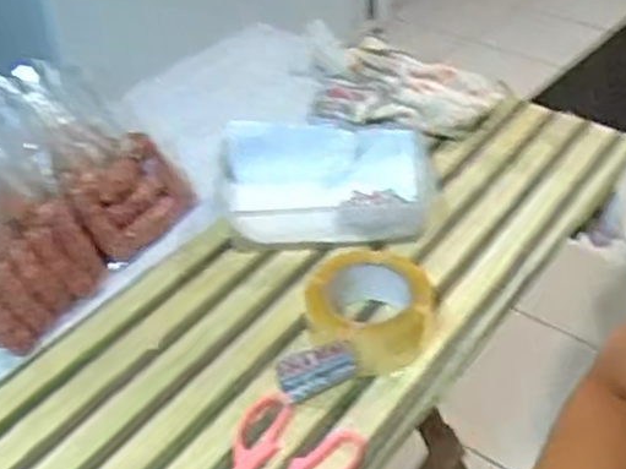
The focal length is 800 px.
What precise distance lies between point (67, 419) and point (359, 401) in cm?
24.8

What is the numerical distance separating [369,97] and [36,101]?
0.392 metres

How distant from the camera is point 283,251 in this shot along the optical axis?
32.33 inches

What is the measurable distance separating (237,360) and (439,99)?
44.7cm

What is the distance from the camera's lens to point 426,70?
1.017 metres

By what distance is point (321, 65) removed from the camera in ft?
3.672

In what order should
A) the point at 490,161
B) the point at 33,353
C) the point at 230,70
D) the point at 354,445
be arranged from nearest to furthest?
the point at 354,445
the point at 33,353
the point at 490,161
the point at 230,70

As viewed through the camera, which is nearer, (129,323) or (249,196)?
(129,323)

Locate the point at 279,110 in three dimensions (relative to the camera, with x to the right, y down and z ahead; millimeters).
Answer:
(-43, -166, 1079)

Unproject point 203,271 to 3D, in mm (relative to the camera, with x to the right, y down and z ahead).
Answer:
(-110, 37, 813)

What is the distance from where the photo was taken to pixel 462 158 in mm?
934

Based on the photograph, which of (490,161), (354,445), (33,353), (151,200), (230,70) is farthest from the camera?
(230,70)

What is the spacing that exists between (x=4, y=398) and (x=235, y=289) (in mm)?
228

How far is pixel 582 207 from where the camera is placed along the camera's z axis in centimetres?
88.3

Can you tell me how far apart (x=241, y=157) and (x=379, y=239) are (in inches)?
7.17

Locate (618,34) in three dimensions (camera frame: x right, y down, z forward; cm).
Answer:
(105.2, -68.9, 270.5)

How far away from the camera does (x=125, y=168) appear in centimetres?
85.8

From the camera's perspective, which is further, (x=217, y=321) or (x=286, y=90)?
(x=286, y=90)

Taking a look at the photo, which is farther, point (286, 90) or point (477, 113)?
point (286, 90)

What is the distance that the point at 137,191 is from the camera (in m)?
0.867

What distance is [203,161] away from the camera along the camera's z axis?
1.019 m

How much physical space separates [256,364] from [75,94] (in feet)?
1.224

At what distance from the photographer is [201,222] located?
2.834 ft
